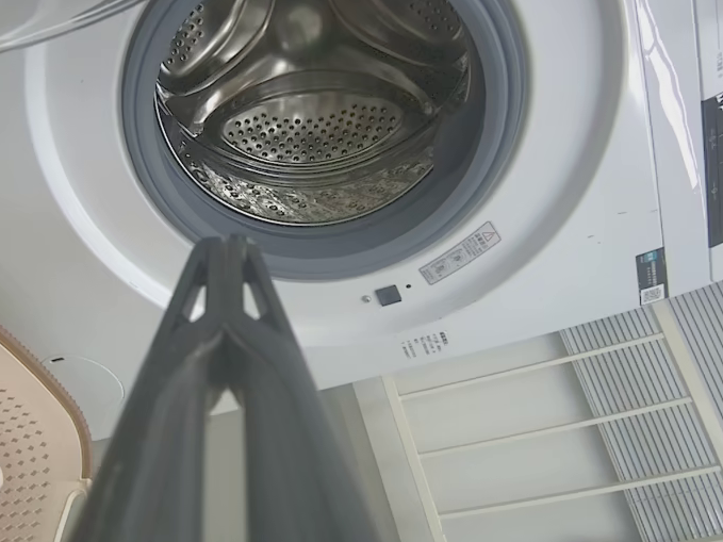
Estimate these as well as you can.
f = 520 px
How far off is the white rack at 513,448 from the surface at 528,152?
1600 mm

The white rack at 513,448 — depth?
1907 mm

Given 800 mm, is the surface at 108,67 nearer the camera than that?
Yes

Which would the camera see as farther away: the surface at 594,467 or the surface at 86,176?
The surface at 594,467

Pick the farther one: the surface at 384,102 or the surface at 633,231.
The surface at 384,102

